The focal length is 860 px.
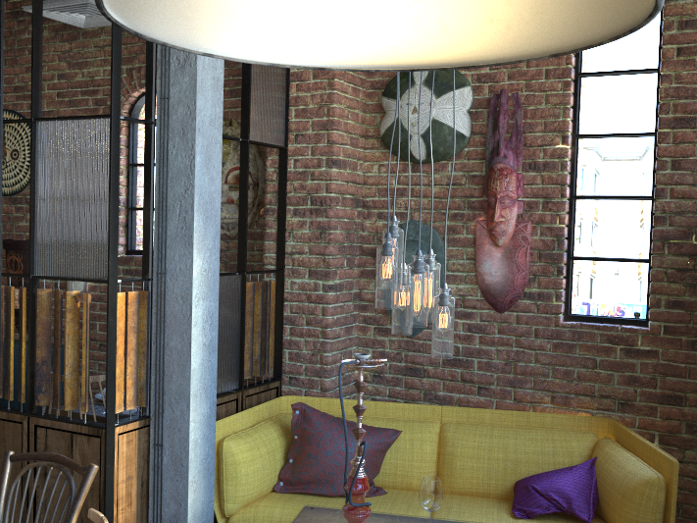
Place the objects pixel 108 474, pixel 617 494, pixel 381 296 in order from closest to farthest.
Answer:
pixel 381 296 < pixel 108 474 < pixel 617 494

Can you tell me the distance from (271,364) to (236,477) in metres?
0.89

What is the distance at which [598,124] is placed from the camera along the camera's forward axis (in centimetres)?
445

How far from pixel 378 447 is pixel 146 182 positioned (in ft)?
5.52

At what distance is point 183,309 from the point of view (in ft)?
11.8

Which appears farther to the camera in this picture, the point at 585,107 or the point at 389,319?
the point at 389,319

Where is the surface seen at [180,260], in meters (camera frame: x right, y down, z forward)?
(-0.70, 0.00, 3.59)

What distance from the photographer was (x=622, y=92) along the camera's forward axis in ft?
14.4

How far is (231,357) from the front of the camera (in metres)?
4.30

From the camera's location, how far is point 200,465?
12.0 ft

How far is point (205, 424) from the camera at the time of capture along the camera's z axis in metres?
3.69

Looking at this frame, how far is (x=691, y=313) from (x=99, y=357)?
3.68 m

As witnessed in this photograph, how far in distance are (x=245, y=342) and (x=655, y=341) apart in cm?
201

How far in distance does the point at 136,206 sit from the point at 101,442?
2560 millimetres

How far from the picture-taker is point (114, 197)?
11.2ft

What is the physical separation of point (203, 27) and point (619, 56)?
3.79 m

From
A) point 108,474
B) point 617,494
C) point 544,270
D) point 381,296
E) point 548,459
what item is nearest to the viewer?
point 381,296

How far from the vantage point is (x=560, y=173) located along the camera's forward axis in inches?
174

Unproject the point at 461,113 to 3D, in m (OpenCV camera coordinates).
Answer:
(0.58, -0.77, 4.53)

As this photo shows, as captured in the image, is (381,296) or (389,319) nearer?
(381,296)

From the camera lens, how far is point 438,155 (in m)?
4.61

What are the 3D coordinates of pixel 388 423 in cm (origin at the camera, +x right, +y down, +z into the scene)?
(20, 82, 440)

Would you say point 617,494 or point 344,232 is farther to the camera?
point 344,232
